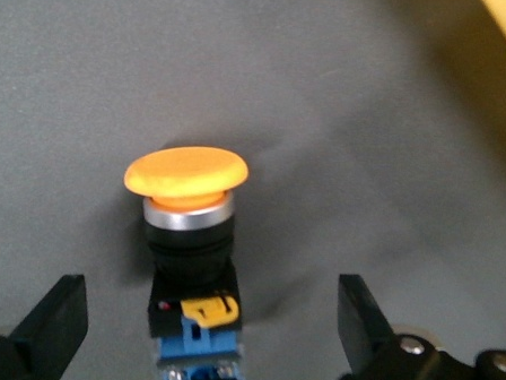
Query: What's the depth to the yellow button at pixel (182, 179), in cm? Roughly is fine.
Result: 13 centimeters
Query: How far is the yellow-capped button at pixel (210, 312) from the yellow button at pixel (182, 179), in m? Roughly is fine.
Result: 0.04 meters
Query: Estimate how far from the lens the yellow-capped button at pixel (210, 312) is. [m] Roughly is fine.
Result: 0.13 meters
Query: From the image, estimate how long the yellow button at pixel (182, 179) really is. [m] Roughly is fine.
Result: 0.04 meters
